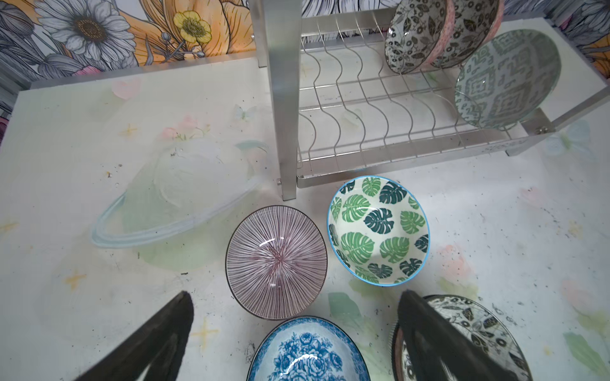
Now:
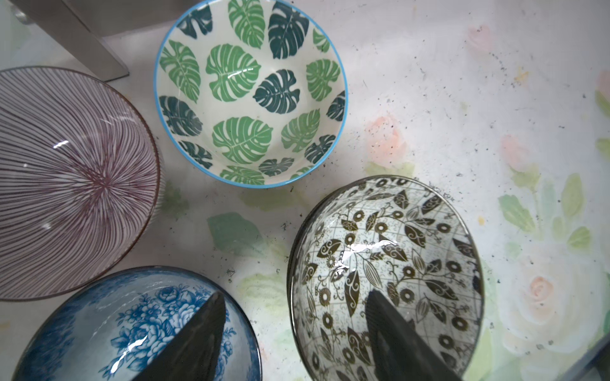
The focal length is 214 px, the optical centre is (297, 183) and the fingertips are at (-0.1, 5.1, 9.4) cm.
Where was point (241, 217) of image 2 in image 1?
[348, 297]
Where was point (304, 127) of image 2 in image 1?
[396, 246]
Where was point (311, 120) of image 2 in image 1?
[401, 243]
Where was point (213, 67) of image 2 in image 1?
[346, 204]
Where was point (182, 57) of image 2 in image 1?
[337, 203]
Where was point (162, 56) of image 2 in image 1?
[331, 205]
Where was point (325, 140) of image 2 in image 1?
[415, 262]
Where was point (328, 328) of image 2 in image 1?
out of view
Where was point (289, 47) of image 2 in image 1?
[391, 199]
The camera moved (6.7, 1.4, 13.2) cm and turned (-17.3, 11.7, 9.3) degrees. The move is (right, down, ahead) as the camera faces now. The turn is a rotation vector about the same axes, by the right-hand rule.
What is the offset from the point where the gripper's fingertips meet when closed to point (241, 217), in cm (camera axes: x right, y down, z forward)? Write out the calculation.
In image 1: (348, 297)
Lens distortion: small
Without the rotation = (348, 297) rotated by (17.3, -11.7, -9.3) degrees = (311, 217)
Shift in x = 311 - 241 = 70 px
Pixels from centre = 311 - 297 = 14 px
Depth = (focal length * move right - pixels from centre * move ahead) / shift = (214 * 6.7 - 14 * 13.2) / 70 = (1433.8 - 184.8) / 70 = 1249 / 70 = 17.8 cm
Right of the camera ~ -4.6 cm
Down from the camera ~ 2.6 cm
Offset = (right, down, depth) - fingertips = (-4.6, 2.6, 17.8) - (-0.1, 5.1, 9.4) = (-4.5, -2.5, 8.4) cm
If I closed now, would that point be between the fingertips? no
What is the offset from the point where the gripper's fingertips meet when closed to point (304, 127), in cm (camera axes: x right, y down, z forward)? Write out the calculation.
In image 1: (396, 246)
Lens distortion: small
Without the rotation = (396, 246) rotated by (17.3, -11.7, -9.3) degrees = (348, 166)
Shift in x = 348 - 304 = 44 px
Pixels from centre = 348 - 297 = 51 px
Depth = (focal length * move right - pixels from centre * move ahead) / shift = (214 * 6.7 - 51 * 13.2) / 44 = (1433.8 - 673.2) / 44 = 760.6 / 44 = 17.3 cm
Right of the camera ~ 0.6 cm
Down from the camera ~ -4.2 cm
Offset = (right, down, depth) - fingertips = (0.6, -4.2, 17.3) - (-0.1, 5.1, 9.4) = (0.7, -9.3, 7.9) cm
If I closed now, would that point be between the fingertips? no
